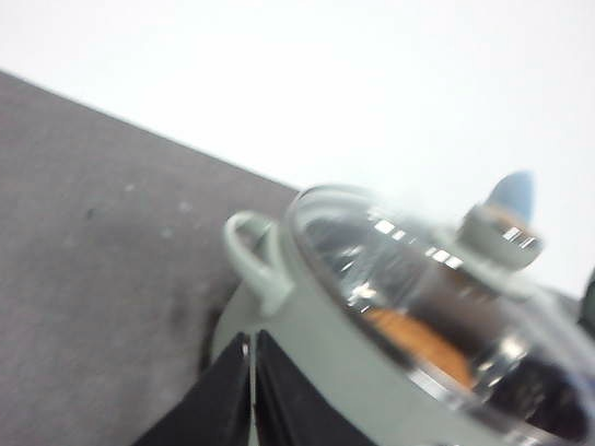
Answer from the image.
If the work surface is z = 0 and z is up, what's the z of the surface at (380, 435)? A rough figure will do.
10cm.

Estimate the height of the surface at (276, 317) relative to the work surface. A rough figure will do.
10cm.

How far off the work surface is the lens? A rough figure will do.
26cm.

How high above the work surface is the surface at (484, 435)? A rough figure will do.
13cm.

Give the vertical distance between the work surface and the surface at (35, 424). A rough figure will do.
0cm.

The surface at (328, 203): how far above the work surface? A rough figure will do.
14cm.

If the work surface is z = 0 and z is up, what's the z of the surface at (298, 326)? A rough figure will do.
11cm.

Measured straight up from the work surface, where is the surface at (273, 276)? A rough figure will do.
12cm.

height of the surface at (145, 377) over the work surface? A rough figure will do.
0cm.

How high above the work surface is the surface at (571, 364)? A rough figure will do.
13cm.

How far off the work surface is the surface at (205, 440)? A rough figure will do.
20cm.

